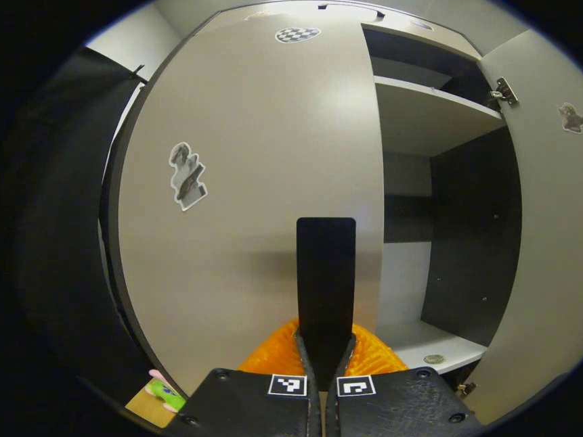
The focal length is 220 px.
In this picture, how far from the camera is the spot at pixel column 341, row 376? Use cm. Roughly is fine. 7 cm, roughly.
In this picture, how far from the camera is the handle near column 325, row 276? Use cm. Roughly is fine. 11 cm, roughly.
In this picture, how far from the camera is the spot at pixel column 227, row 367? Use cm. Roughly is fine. 18 cm, roughly.
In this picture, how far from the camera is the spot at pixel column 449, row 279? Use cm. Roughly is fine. 34 cm, roughly.
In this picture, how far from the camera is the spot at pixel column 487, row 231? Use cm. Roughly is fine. 24 cm, roughly.
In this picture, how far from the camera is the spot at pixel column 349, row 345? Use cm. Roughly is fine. 10 cm, roughly.
